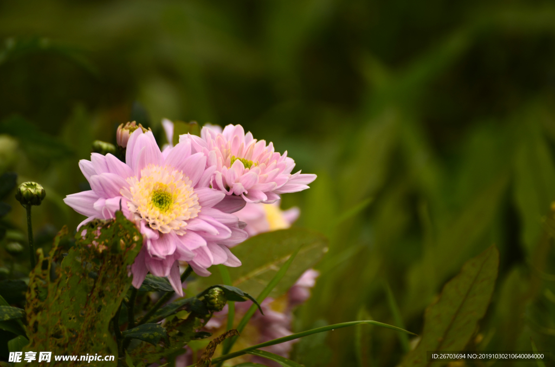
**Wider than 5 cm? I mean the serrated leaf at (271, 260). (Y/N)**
N.

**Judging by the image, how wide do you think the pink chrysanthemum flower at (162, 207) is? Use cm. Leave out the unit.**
5.0

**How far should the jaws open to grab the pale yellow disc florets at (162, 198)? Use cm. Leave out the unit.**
2.1

